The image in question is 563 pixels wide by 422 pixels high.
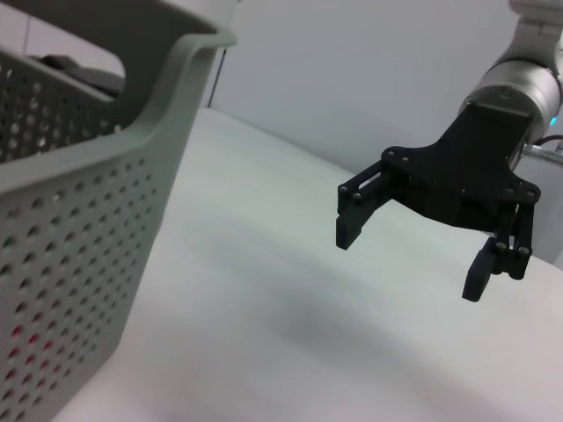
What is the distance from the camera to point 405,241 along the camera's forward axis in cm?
63.0

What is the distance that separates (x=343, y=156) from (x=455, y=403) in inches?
19.61

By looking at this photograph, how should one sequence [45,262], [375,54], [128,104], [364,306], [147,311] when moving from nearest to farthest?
1. [45,262]
2. [128,104]
3. [147,311]
4. [364,306]
5. [375,54]

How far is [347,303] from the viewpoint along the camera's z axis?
1.493 feet

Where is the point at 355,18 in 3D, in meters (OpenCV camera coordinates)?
(0.112, -0.275, 0.755)

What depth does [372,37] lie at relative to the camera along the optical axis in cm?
75.8

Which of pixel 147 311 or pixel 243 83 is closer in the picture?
pixel 147 311

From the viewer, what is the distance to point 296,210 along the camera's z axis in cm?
59.8

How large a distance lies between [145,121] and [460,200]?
223 millimetres

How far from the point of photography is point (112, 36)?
29.2 cm

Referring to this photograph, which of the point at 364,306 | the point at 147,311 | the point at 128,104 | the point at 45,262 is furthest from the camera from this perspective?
the point at 364,306

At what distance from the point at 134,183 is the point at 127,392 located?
129 mm

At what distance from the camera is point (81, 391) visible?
0.915ft

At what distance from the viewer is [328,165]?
0.794m

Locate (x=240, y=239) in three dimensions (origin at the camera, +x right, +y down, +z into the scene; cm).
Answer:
(-3.2, 2.3, 49.4)

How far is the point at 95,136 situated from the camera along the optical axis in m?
0.313

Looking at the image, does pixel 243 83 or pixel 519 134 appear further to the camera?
pixel 243 83

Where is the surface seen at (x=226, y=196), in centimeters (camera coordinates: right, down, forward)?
(-5.2, -1.9, 56.8)

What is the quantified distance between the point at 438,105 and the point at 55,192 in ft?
2.248

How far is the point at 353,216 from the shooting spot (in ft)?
1.195

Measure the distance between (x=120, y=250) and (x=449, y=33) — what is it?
63.4 centimetres

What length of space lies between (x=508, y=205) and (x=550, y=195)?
0.533m
